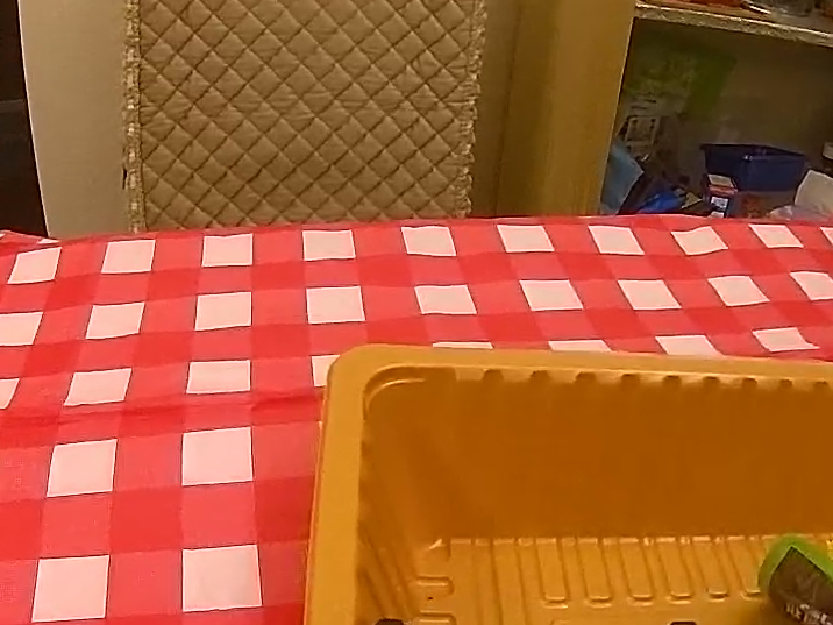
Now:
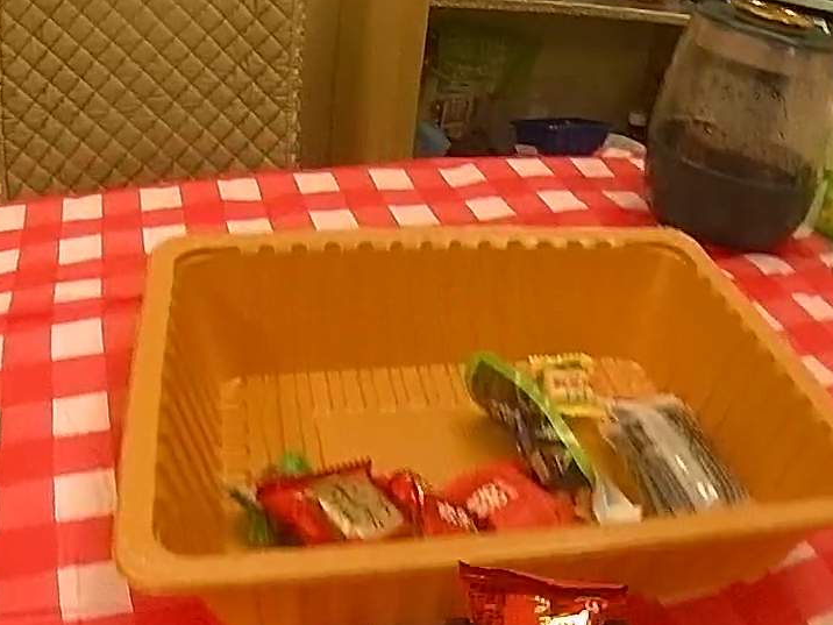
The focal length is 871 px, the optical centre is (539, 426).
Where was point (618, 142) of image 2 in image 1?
[822, 184]
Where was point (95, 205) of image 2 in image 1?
[245, 248]
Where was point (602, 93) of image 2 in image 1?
[793, 119]
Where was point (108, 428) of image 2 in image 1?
[260, 607]
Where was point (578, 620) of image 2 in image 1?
out of view
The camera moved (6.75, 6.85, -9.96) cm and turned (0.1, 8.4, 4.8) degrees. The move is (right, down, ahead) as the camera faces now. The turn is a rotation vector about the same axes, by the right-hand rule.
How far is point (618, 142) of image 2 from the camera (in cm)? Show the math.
In image 1: (822, 184)
Lens distortion: too large to triangulate
Depth ~ 127.6 cm
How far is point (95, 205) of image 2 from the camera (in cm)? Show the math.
In image 1: (245, 248)
Lens distortion: too large to triangulate
Depth ~ 51.0 cm
